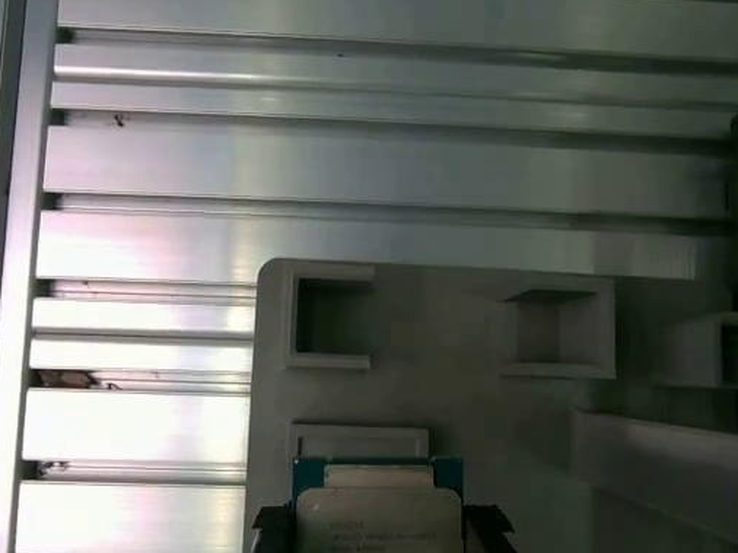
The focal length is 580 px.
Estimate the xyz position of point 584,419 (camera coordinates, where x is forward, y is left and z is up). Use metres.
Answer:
(0.248, -0.092, -0.062)

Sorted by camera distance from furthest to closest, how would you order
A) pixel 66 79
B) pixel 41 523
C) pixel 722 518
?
pixel 66 79
pixel 41 523
pixel 722 518

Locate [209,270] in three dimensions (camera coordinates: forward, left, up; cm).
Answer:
(25.7, 7.2, 0.3)

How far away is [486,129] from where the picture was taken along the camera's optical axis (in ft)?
0.91

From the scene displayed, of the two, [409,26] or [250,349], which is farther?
[409,26]

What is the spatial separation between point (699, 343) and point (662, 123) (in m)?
0.11

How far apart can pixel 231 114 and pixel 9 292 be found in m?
0.13

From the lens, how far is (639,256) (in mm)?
274

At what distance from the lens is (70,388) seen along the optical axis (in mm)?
244

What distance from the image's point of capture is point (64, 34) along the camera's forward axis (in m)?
0.27

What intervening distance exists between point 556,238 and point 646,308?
0.05 meters

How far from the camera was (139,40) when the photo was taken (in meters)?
0.27

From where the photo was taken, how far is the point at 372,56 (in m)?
0.28

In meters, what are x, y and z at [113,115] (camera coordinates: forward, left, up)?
(0.265, 0.119, 0.074)

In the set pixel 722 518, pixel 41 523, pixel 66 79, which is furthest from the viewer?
pixel 66 79

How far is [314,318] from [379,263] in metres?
0.04

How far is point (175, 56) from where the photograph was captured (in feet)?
0.89

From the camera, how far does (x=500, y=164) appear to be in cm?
27.5

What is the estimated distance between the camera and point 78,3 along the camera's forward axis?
27.0 cm

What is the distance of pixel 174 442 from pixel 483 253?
162mm

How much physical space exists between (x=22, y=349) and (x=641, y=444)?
0.25 m
